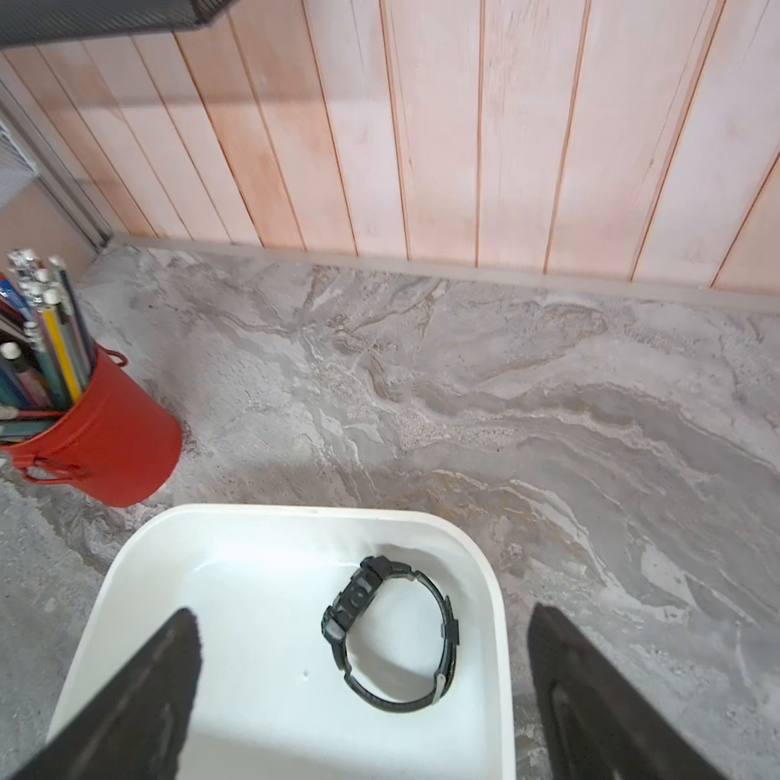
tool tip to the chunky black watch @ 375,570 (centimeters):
18.2
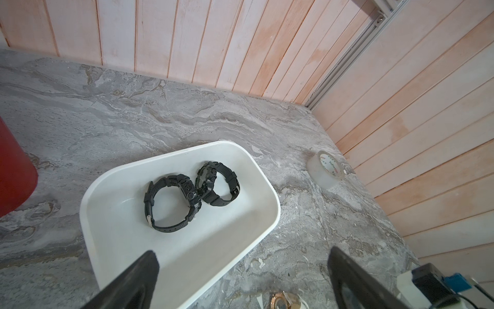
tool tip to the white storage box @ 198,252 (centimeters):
18.3
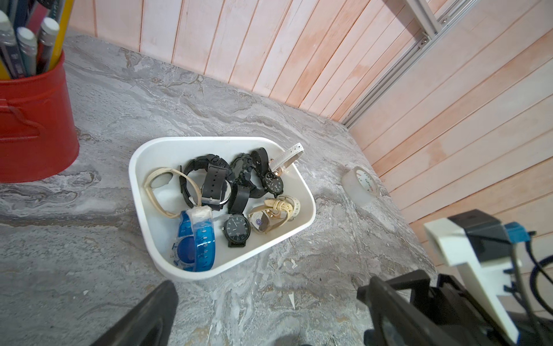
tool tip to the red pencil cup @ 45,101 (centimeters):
22.9
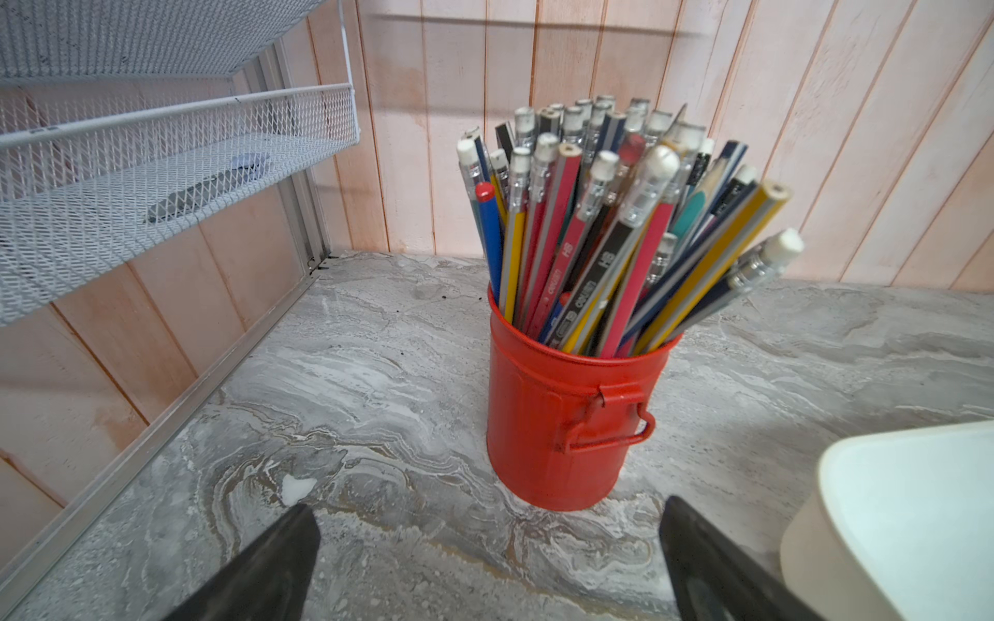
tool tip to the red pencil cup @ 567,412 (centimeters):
6.9
